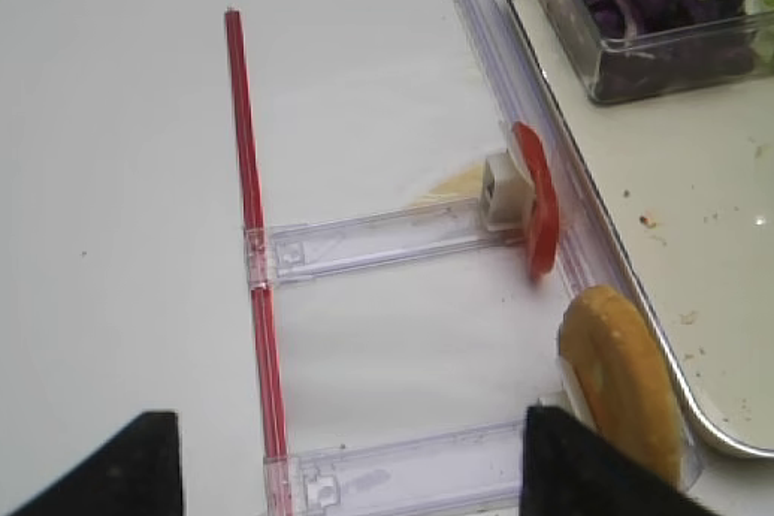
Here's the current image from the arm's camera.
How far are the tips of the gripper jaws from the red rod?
24 centimeters.
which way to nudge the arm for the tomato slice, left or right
Right.
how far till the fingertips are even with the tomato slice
23 centimeters.
